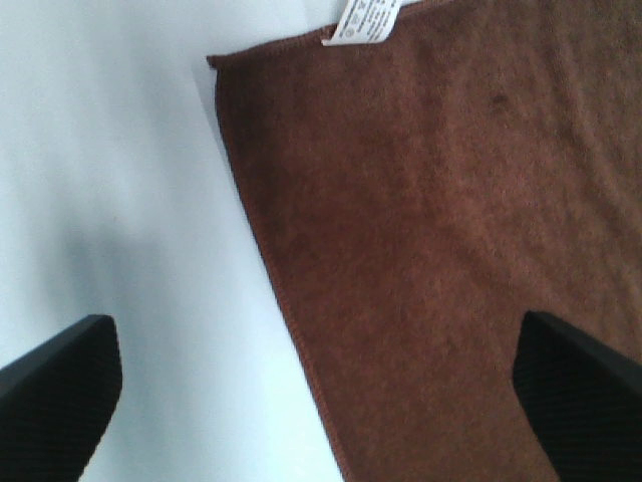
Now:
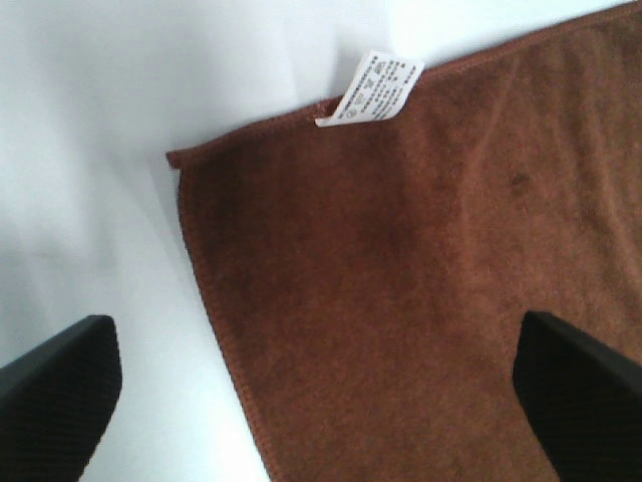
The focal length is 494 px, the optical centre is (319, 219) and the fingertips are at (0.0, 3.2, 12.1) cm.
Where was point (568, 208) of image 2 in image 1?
[546, 126]
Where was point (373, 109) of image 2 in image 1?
[367, 30]
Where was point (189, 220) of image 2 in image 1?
[224, 115]
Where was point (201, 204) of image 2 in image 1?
[233, 104]
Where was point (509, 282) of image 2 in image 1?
[493, 188]
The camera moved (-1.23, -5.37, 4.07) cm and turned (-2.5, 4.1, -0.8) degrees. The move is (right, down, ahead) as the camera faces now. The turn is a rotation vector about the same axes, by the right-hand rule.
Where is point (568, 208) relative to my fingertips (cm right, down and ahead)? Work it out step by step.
In image 1: (546, 126)
Lens distortion: small
With the camera's turn undone = (546, 126) rotated by (2.5, -4.1, 0.8) degrees = (508, 109)
Parallax in y = 109 - 208 = -99 px
Pixels from centre = 109 - 219 = -110 px
Depth = (focal length × move down - pixels from centre × move ahead) / parallax = (494 × (-5.37) - (-110) × 4.07) / (-99) = (-2652.78 - (-447.7)) / (-99) = -2205.08 / (-99) = 22.3 cm
Right of the camera = (x - centre x) × depth / focal length = (568 - 319) × 22.3 / 494 = 11.2 cm
Down from the camera = (y - centre y) × depth / focal length = (208 - 219) × 22.3 / 494 = -0.5 cm
From the fingertips = (right, down, depth) - fingertips = (11.2, -0.5, 22.3) - (0.0, 3.2, 12.1) = (11.2, -3.7, 10.2) cm
Between the fingers? no
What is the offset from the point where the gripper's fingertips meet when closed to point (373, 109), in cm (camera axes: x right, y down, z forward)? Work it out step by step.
In image 1: (367, 30)
Lens distortion: small
With the camera's turn undone = (367, 30) rotated by (2.5, -4.1, 0.8) degrees = (335, 6)
Parallax in y = 6 - 109 = -103 px
Pixels from centre = 6 - 219 = -213 px
Depth = (focal length × move down - pixels from centre × move ahead) / parallax = (494 × (-5.37) - (-213) × 4.07) / (-103) = (-2652.78 - (-866.91)) / (-103) = -1785.87 / (-103) = 17.3 cm
Right of the camera = (x - centre x) × depth / focal length = (373 - 319) × 17.3 / 494 = 1.9 cm
Down from the camera = (y - centre y) × depth / focal length = (109 - 219) × 17.3 / 494 = -3.9 cm
From the fingertips = (right, down, depth) - fingertips = (1.9, -3.9, 17.3) - (0.0, 3.2, 12.1) = (1.9, -7.1, 5.2) cm
Between the fingers? no
